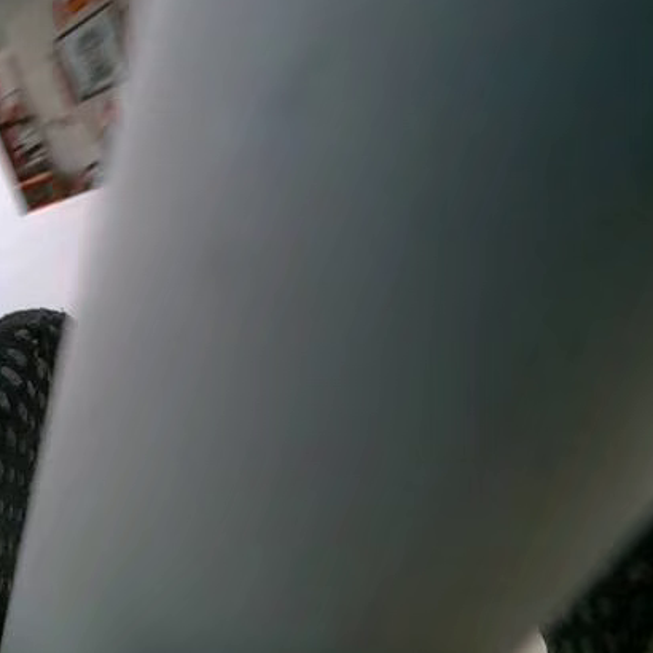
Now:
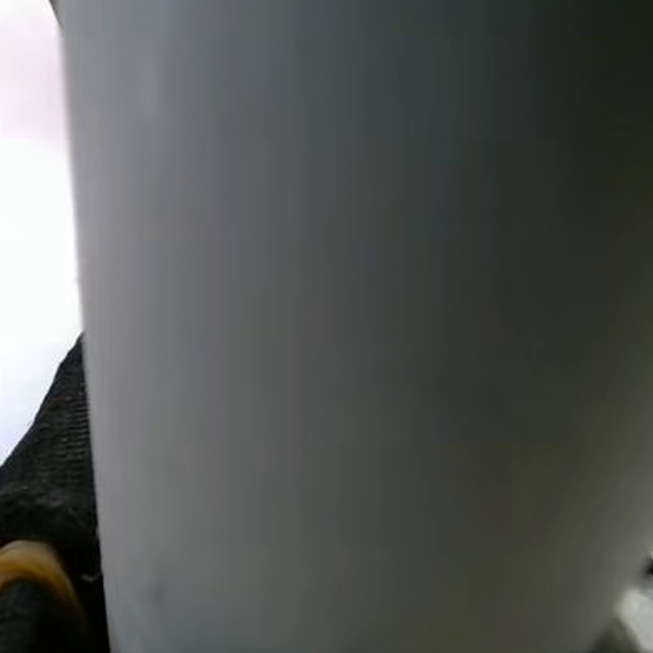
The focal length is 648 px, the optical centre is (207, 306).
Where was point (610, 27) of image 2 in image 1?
out of view
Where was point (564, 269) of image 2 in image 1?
out of view
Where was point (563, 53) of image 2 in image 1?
out of view
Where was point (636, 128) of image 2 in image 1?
out of view
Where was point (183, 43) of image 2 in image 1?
out of view
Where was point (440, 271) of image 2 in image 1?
out of view
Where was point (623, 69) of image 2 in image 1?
out of view
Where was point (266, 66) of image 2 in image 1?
out of view
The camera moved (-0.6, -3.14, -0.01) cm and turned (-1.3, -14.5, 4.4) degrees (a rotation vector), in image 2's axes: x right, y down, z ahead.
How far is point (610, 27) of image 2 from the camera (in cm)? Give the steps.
Same point in image 1: out of view, so can't triangulate
Depth by eye ≈ 3.7 cm
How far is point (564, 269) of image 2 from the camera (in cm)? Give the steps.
Same point in image 1: out of view, so can't triangulate
Depth by eye ≈ 4.2 cm
